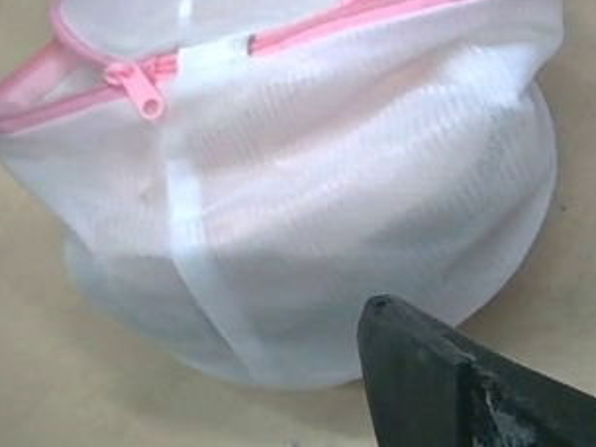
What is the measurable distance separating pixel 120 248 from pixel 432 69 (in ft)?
0.340

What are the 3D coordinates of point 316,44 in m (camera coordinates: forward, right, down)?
(0.243, 0.004, -0.050)

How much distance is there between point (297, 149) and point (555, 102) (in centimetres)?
11.4

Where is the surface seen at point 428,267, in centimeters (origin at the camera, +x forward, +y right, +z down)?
(25.0, 3.5, 1.2)

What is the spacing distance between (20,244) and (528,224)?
9.52 inches

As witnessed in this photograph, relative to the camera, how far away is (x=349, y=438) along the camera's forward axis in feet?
0.999

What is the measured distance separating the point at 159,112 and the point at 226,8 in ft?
0.139

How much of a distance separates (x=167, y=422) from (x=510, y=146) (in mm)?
175

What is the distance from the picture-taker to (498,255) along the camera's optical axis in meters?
0.262

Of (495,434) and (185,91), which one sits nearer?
(495,434)

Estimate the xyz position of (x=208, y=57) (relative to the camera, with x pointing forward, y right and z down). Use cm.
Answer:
(26.0, -2.8, -5.1)

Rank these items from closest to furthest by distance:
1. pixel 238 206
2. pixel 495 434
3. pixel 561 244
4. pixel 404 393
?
pixel 495 434 → pixel 404 393 → pixel 238 206 → pixel 561 244

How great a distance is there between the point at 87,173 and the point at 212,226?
5.1 centimetres

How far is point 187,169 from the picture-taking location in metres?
0.259

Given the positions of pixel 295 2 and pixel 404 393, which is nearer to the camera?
pixel 404 393

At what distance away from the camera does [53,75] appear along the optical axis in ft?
0.917

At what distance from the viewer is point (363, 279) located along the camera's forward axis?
0.247 m

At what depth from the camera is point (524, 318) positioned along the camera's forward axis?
0.296 metres

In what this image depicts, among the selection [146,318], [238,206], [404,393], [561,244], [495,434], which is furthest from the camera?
[561,244]

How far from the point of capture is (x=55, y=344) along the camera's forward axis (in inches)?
14.57

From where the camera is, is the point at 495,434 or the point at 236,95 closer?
the point at 495,434

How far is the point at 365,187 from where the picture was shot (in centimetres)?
23.8

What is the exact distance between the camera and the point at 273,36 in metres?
0.255
